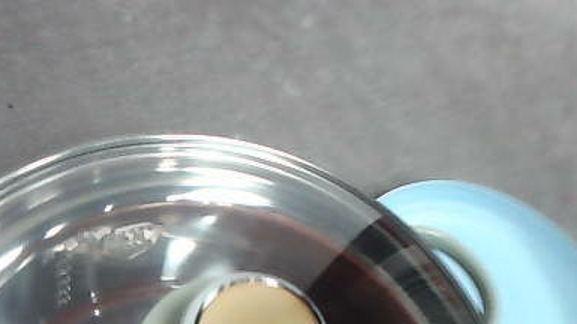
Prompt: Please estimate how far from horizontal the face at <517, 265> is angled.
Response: ~4 deg

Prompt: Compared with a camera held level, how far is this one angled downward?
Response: ~47 deg

